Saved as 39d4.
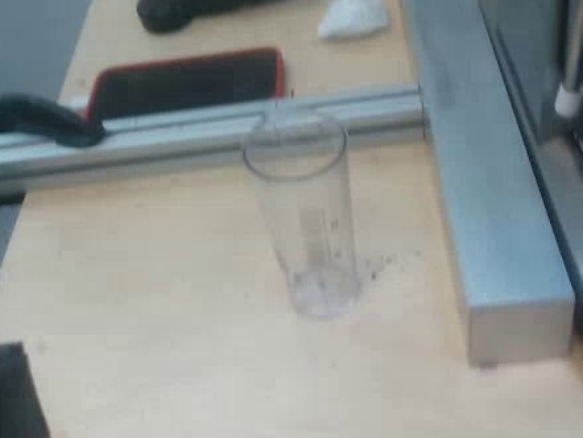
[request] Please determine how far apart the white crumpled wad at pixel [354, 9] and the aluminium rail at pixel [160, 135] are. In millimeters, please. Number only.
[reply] 200
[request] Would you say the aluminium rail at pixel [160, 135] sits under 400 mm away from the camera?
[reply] Nope.
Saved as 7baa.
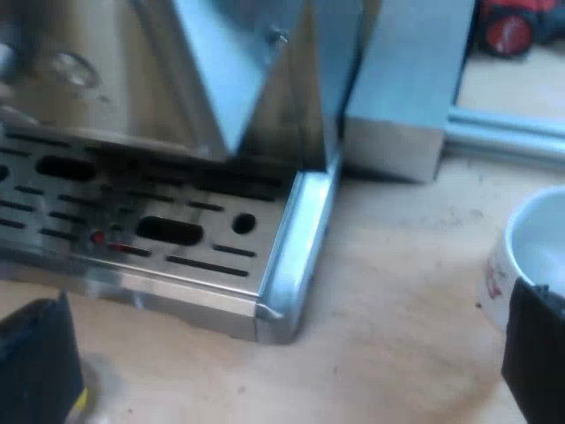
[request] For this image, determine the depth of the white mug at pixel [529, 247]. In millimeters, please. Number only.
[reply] 415
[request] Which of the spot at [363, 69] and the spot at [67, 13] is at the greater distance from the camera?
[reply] spot at [363, 69]
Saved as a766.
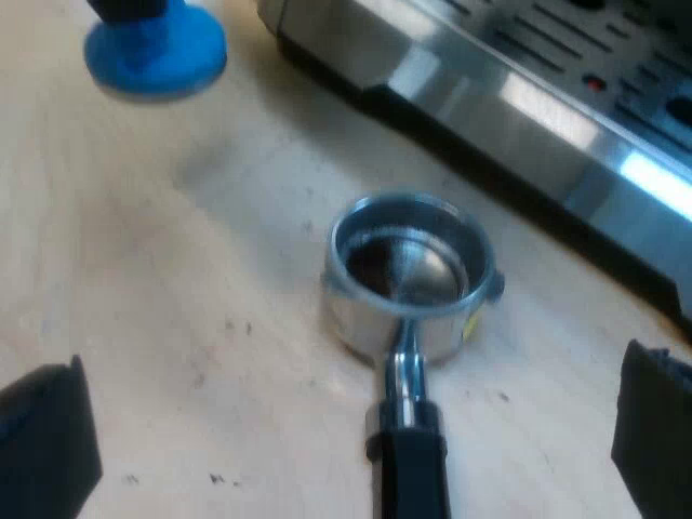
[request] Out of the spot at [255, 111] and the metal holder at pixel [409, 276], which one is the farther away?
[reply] spot at [255, 111]
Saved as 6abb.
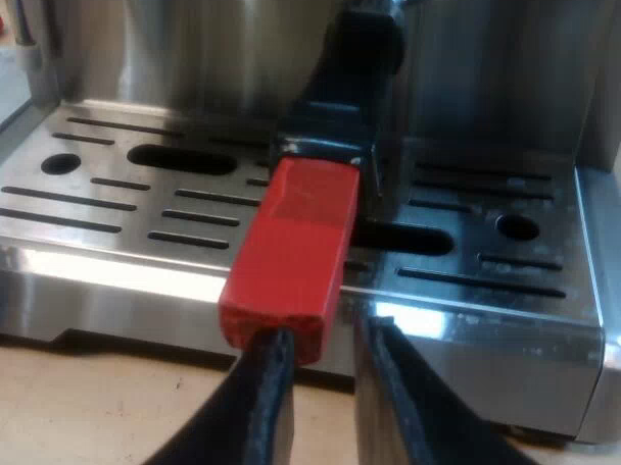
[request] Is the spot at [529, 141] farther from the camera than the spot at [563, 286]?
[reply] Yep.
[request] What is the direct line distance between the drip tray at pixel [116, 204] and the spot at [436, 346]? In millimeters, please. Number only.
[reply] 157
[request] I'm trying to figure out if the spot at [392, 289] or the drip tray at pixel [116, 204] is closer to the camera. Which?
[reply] spot at [392, 289]
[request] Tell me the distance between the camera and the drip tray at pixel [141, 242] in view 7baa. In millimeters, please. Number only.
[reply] 416
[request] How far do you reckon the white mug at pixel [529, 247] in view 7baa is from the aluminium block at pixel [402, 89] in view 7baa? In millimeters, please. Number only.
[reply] 157
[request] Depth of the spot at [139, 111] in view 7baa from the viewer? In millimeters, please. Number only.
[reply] 303
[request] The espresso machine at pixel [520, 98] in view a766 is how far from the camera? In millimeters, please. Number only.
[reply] 266
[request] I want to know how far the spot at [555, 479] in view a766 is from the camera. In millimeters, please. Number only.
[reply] 227
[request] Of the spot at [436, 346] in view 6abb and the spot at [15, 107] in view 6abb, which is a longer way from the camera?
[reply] spot at [15, 107] in view 6abb
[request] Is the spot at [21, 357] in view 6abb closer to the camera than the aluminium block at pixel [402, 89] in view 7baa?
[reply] Yep.
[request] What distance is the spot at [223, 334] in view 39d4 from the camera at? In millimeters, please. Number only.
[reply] 459
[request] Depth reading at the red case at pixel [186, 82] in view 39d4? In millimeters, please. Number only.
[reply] 614
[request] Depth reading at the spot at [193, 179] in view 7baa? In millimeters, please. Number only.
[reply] 437
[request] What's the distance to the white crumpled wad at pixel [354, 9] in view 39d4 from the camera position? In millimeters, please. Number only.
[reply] 642
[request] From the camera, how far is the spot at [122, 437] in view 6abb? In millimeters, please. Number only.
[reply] 261
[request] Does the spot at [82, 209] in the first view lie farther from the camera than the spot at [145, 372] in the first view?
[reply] Yep.
